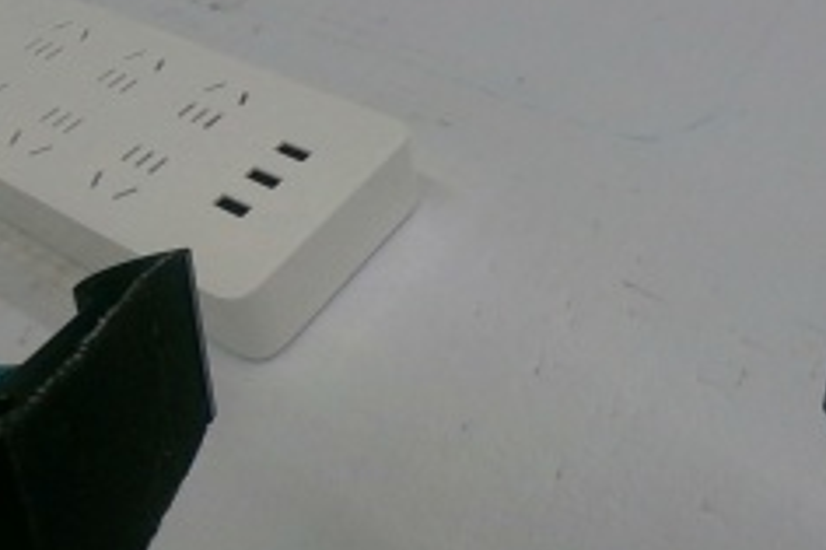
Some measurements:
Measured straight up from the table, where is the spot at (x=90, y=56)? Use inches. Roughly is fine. 1 inch.
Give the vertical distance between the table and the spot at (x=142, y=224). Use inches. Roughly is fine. 1 inch.
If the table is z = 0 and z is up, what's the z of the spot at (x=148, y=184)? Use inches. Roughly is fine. 1 inch.
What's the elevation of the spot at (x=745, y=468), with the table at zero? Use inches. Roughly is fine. 0 inches.
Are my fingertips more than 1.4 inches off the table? Yes.
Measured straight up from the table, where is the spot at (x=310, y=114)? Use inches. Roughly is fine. 1 inch.
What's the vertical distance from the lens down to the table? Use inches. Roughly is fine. 7 inches.
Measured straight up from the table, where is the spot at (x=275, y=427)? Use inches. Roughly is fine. 0 inches.
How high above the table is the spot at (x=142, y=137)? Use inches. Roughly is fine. 1 inch.
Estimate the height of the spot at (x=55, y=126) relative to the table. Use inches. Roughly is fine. 1 inch.
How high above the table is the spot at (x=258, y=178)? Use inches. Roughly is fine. 1 inch.
